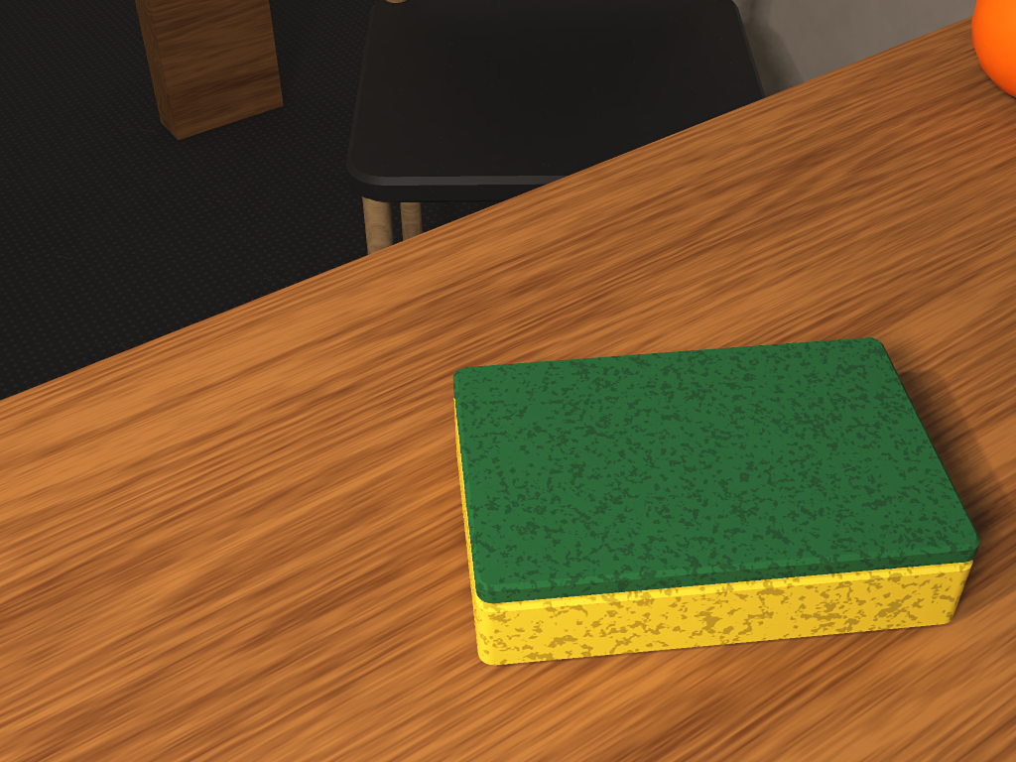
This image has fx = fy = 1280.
- Please tell me the depth of the sponge near 701,501 as seen from the camera. Give it in centimeters.
- About 28.8 centimeters.
- Estimate depth: point 540,348. Give it in centimeters.
- About 37.3 centimeters.
- How much distance separates the camera from point 606,603? Give it in centimeters.
- Depth: 27.8 centimeters.
- Does the camera see point 802,363 from a shorter distance than point 694,597? Yes or no?
- No
- How much distance separates the camera from point 169,612? Give it in centimeters.
- 30.2 centimeters.
- In this picture, how far from the camera is point 881,529? Give it in centimeters.
- Its depth is about 28.2 centimeters.
- Let me know the depth of point 487,489. Give it in centimeters.
- Point 487,489 sits about 29.2 centimeters away.
